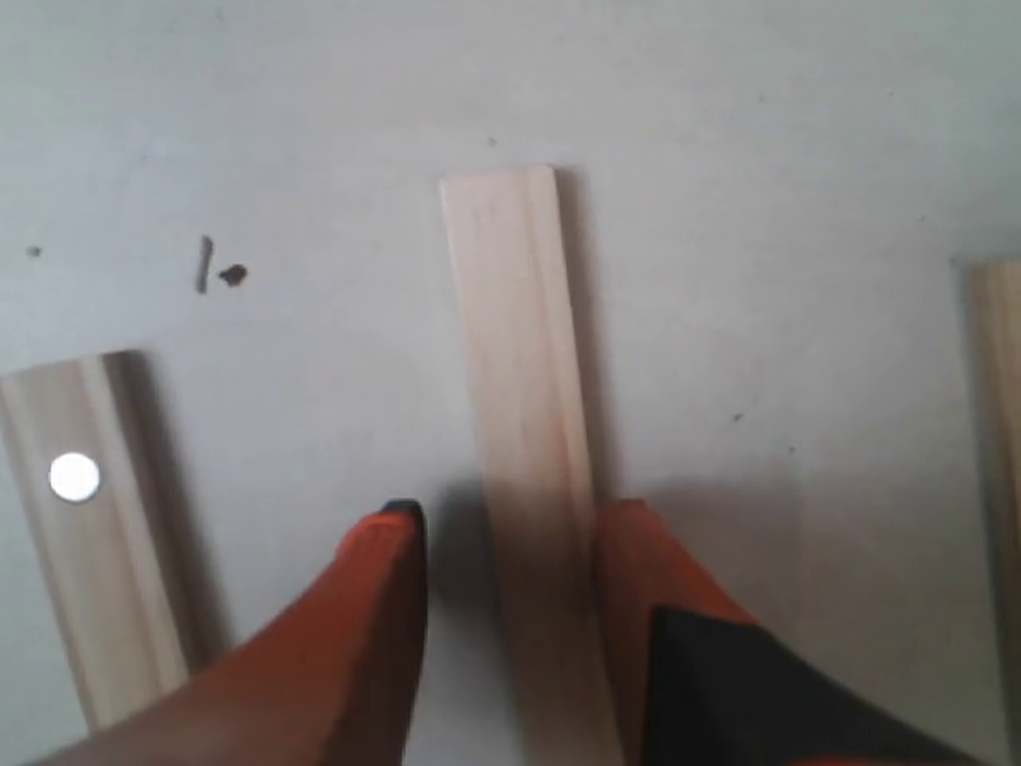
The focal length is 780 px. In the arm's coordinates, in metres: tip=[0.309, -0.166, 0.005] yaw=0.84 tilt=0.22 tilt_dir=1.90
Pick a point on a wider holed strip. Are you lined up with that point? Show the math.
Wider holed strip: at (90, 527)
Spot straight below the gripper: (516, 548)
Offset right in the image ≈ -0.065 m
Offset up in the image ≈ 0.004 m
Image right, in the arm's axes = (cos(yaw), sin(yaw)) = (cos(0.84), sin(0.84)) = (0.667, 0.745)
Image up, in the arm's axes = (-sin(yaw), cos(yaw)) = (-0.745, 0.667)
Move = offset right * image right + offset up * image up = -0.065 * (0.667, 0.745) + 0.004 * (-0.745, 0.667) = (-0.046, -0.046) m
New position = tip + move = (0.309, -0.166) + (-0.046, -0.046) = (0.263, -0.212) m
Length of the move = sqrt((-0.046)^2 + (-0.046)^2) = 0.065 m
Lined up (within 0.02 m)? 0.065 >= 0.02, so no
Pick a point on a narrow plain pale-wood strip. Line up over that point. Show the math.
Narrow plain pale-wood strip: at (514, 367)
Spot straight below the gripper: (516, 548)
Offset right in the image ≈ 0.001 m
Offset up in the image ≈ 0.028 m
Image right, in the arm's axes = (cos(yaw), sin(yaw)) = (cos(0.84), sin(0.84)) = (0.667, 0.745)
Image up, in the arm's axes = (-sin(yaw), cos(yaw)) = (-0.745, 0.667)
Move = offset right * image right + offset up * image up = 0.001 * (0.667, 0.745) + 0.028 * (-0.745, 0.667) = (-0.020, 0.019) m
New position = tip + move = (0.309, -0.166) + (-0.020, 0.019) = (0.289, -0.147) m
Length of the move = sqrt((-0.020)^2 + 0.019^2) = 0.028 m
Lined up already (within 0.02 m)? 0.028 >= 0.02, so no
